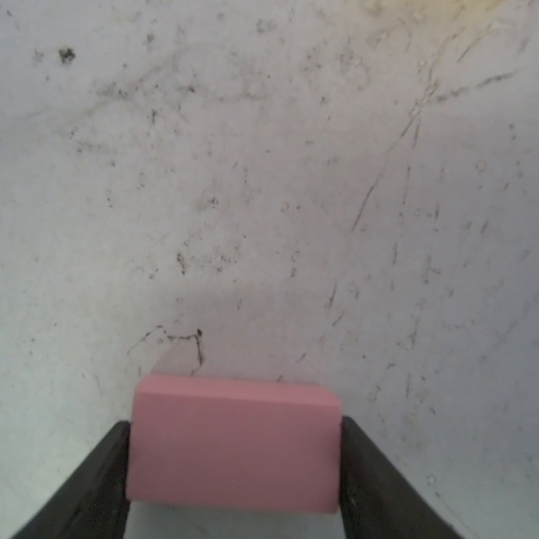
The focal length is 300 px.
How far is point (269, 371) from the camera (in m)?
0.10
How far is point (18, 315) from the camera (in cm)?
10.3
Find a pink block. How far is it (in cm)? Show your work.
Pixel: (237, 444)
Endpoints: (130, 437), (340, 451)
Size in pixels = √((340 - 130)² + (451 - 437)²) = 210 px
Actual size ≈ 5.8 cm
Depth = focal length · actual size / size in pixels = 300 · 5.8 / 210 = 8.3 cm
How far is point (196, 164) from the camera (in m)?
0.11
